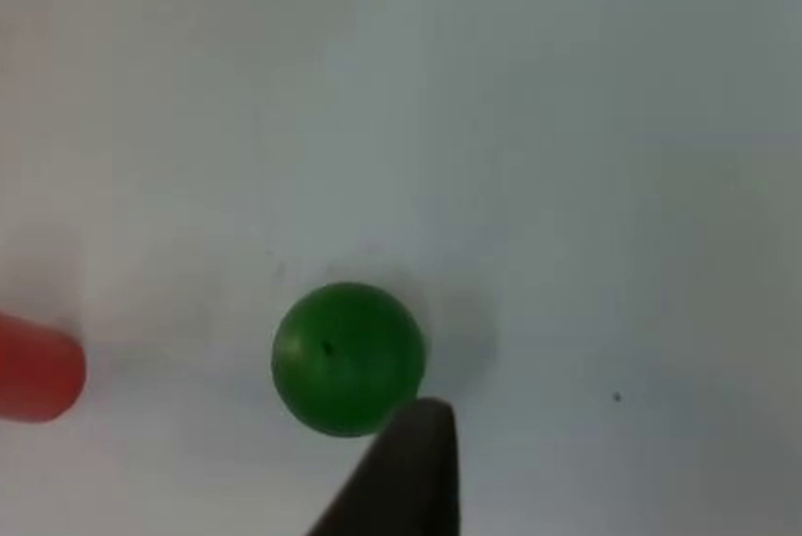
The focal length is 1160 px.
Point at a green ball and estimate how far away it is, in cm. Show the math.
Location: (349, 351)
Opposite edges: (290, 408), (403, 308)
Apparent size = sqrt((403 - 290)^2 + (408 - 308)^2) = 151 px
Actual size: about 4.1 cm
Distance from the camera = focal length * actual size / apparent size = 1160 * 4.1 / 151 = 31.5 cm
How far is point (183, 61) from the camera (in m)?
0.393
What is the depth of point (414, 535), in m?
0.083
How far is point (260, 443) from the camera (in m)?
0.351
